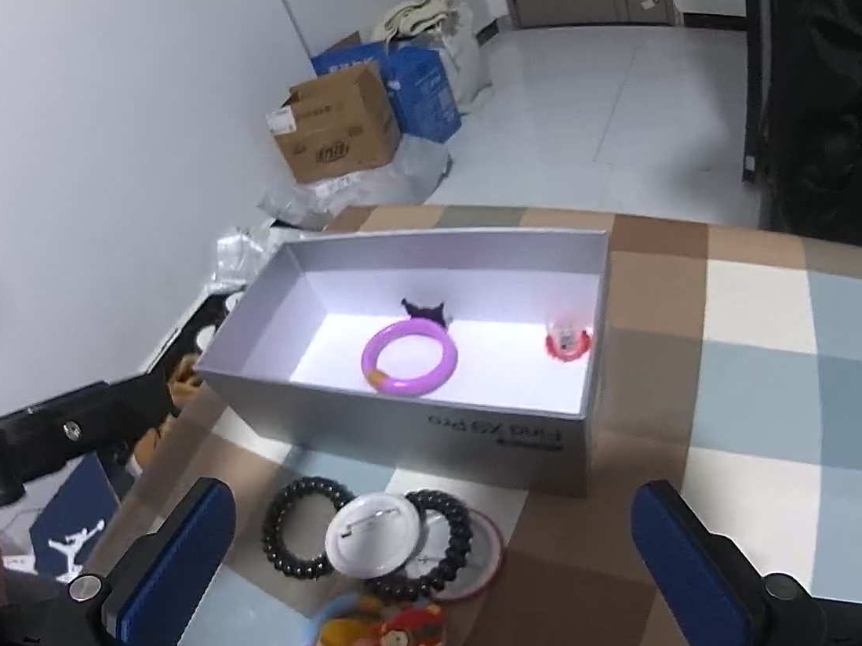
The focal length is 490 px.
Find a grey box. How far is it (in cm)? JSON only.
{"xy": [511, 416], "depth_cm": 15.3}
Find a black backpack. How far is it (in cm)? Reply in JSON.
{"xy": [825, 123], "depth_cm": 28.5}
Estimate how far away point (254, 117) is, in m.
1.065
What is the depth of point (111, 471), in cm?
80.2
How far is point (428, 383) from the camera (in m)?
0.239
